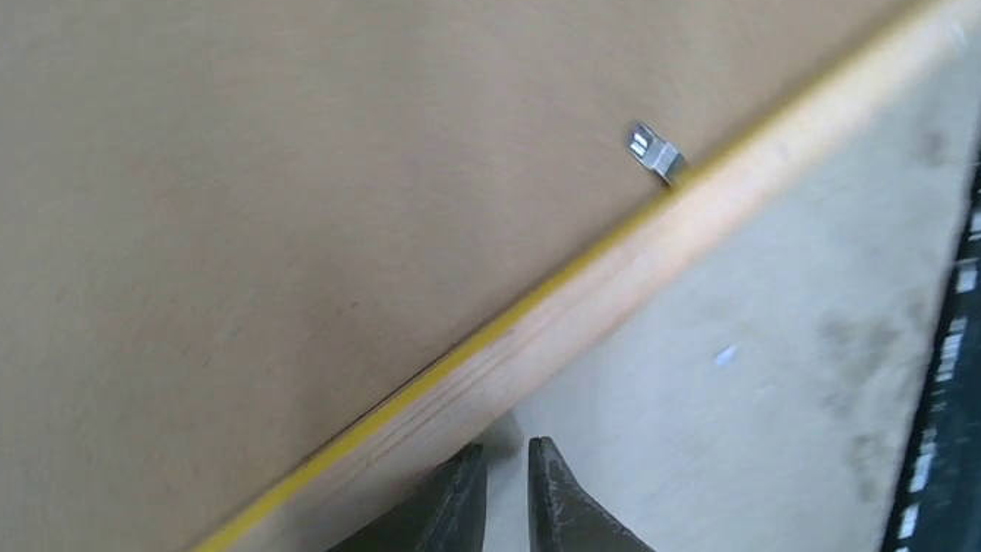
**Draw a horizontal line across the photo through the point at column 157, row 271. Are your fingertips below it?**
yes

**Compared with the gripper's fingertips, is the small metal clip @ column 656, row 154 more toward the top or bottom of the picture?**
top

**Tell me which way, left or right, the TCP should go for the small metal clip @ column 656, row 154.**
right

